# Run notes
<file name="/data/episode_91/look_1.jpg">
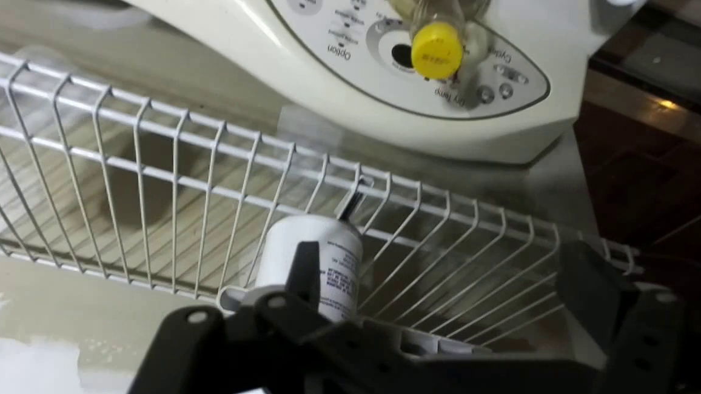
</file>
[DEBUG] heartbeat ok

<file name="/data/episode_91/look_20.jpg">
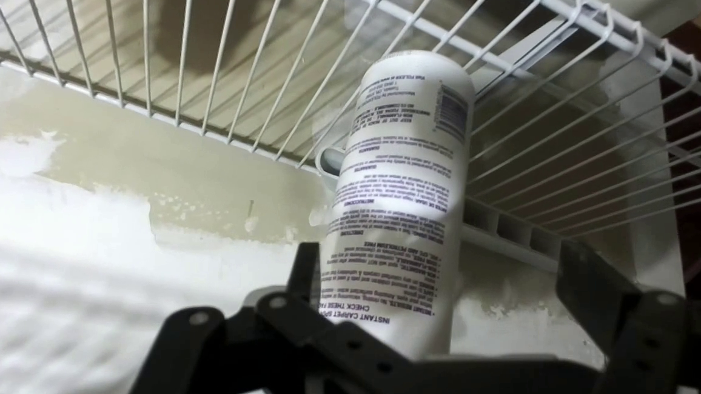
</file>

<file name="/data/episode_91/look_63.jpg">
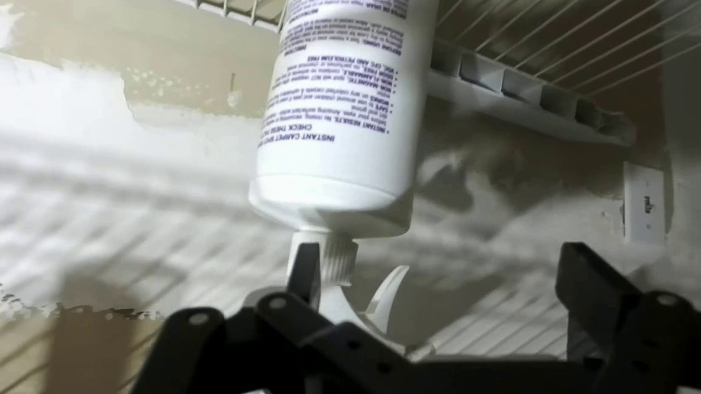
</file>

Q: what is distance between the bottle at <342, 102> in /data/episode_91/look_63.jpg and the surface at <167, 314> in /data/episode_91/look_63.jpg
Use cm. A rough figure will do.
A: 30
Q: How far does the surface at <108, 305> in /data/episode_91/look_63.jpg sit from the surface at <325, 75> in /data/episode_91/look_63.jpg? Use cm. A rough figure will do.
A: 31
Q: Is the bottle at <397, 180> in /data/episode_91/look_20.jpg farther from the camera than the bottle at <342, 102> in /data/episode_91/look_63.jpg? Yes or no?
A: Yes
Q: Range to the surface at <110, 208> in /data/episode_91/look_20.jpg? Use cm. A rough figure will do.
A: 43
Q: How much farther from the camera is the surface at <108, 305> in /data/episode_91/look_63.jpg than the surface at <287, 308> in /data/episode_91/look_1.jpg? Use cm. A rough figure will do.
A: 27
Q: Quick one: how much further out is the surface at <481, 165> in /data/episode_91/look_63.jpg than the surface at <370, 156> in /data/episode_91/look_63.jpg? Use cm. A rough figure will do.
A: 33
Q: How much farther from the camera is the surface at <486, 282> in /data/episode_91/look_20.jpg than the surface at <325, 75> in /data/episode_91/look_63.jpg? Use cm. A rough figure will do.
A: 36
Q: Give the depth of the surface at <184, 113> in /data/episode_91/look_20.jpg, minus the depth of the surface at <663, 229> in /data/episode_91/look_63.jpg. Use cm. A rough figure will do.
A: -16
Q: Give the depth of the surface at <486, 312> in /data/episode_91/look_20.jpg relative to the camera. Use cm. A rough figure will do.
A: 54
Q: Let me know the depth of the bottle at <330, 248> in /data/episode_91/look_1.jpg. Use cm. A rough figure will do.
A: 34
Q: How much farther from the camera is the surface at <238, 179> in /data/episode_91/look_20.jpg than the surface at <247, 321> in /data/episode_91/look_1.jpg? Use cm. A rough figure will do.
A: 37
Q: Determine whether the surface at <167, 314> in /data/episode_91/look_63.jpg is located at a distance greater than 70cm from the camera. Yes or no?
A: No
